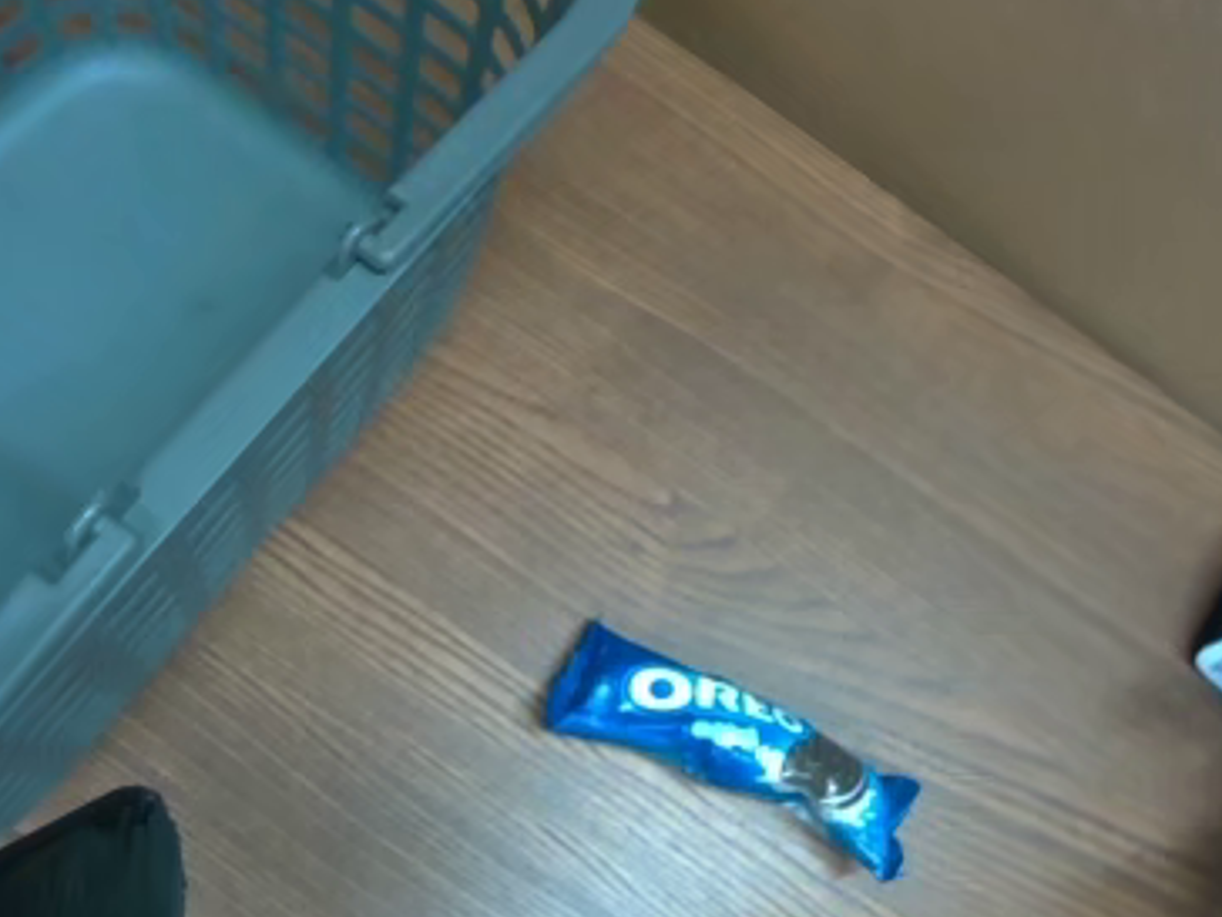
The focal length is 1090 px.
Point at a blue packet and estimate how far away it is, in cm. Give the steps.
Position in the image: (636, 700)
Edge pixels: (563, 670), (899, 824)
Span in pixels = sqrt((899 - 563)^2 + (824 - 670)^2) = 370 px
Actual span ≈ 17.9 cm
Distance = focal length * actual span / span in pixels = 1090 * 17.9 / 370 = 52.7 cm
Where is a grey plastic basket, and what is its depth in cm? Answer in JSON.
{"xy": [105, 109], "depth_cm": 54.8}
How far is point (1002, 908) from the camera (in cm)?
57.1
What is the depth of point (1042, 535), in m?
0.651
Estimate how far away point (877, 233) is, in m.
0.681
